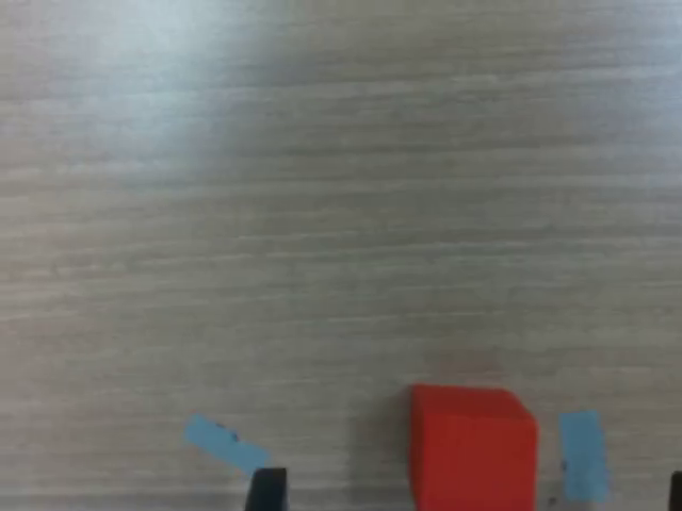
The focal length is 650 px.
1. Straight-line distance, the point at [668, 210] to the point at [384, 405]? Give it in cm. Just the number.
8.8
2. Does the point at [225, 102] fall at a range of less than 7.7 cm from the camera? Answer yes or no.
No
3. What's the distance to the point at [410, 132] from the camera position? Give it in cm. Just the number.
16.6
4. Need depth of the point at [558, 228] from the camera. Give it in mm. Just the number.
167
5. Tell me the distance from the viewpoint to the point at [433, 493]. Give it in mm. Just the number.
143
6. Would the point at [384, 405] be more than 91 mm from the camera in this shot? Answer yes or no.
Yes
